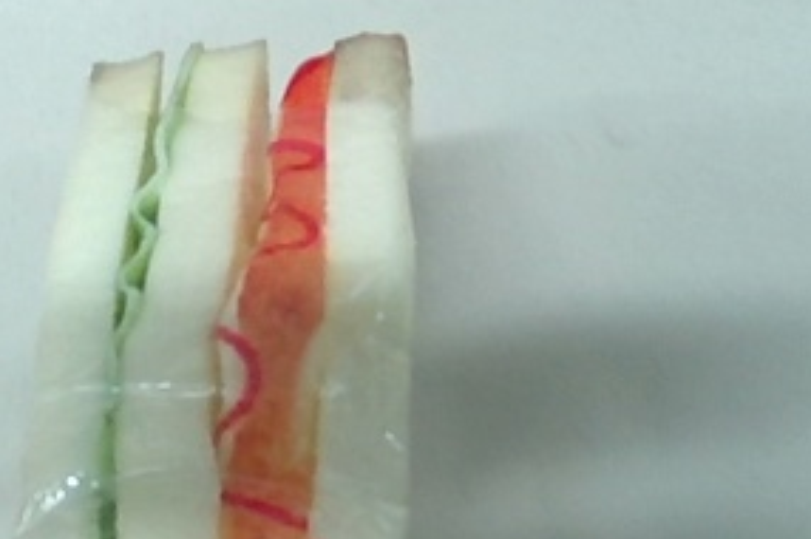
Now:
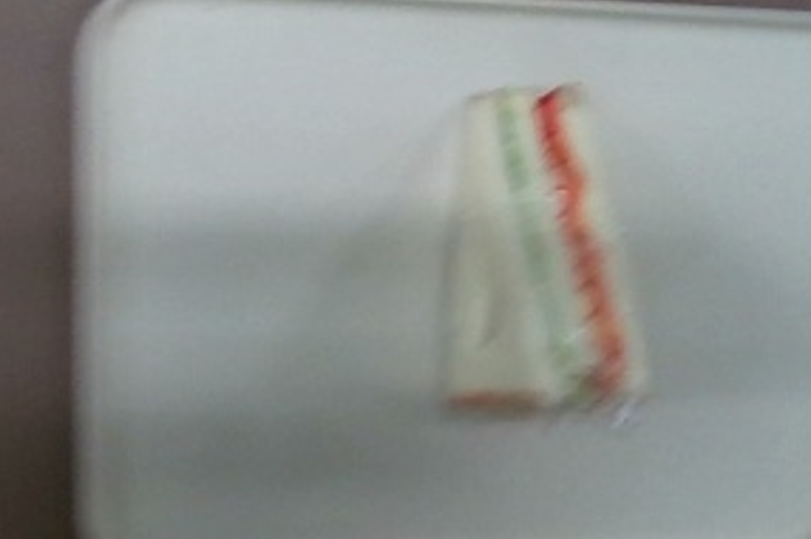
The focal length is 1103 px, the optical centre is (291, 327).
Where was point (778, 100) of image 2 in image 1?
out of view
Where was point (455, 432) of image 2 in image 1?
out of view
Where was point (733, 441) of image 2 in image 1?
[762, 517]
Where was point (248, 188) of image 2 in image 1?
out of view
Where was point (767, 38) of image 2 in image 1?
out of view
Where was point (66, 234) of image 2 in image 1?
out of view
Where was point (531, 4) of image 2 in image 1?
out of view
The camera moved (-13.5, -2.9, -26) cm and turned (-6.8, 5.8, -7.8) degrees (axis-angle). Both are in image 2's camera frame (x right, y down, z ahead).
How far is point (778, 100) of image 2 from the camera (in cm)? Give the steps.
Same point in image 1: out of view, so can't triangulate
Depth by eye: about 49.1 cm
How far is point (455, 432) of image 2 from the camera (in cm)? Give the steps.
Same point in image 1: out of view, so can't triangulate
Depth by eye: about 51.7 cm
